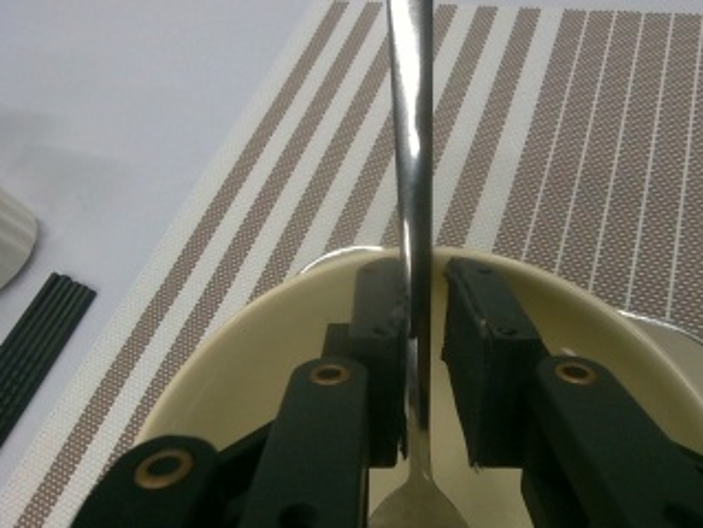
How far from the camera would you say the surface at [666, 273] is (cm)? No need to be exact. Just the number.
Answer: 16
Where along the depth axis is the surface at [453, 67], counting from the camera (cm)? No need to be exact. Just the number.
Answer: 24
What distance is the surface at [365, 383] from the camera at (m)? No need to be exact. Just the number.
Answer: 0.07
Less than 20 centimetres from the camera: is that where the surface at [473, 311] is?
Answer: Yes.
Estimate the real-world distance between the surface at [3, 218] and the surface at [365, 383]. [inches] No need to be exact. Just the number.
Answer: 9
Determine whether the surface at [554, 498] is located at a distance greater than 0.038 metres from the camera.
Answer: Yes.
